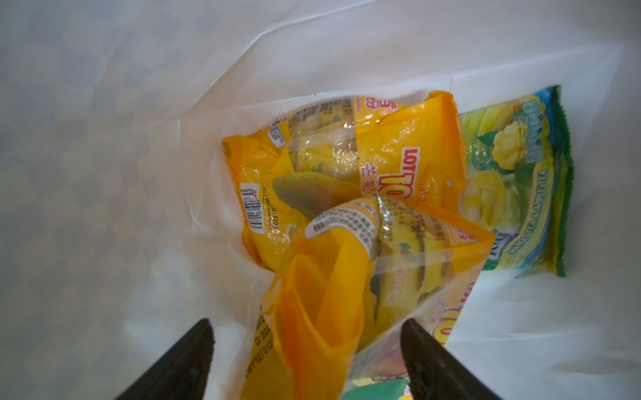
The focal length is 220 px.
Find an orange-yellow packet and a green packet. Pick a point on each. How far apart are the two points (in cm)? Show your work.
Orange-yellow packet: at (350, 147), depth ≈ 14.9 cm
Green packet: at (515, 197), depth ≈ 16.2 cm
Gap across the image ≈ 12.5 cm
Depth gap = 16.2 - 14.9 = 1.3 cm
Total distance = √(gap across the image² + depth gap²) = √(12.5² + 1.3²) = 12.6 cm
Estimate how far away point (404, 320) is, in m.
0.101
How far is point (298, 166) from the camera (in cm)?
16.0
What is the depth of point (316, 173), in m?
0.158
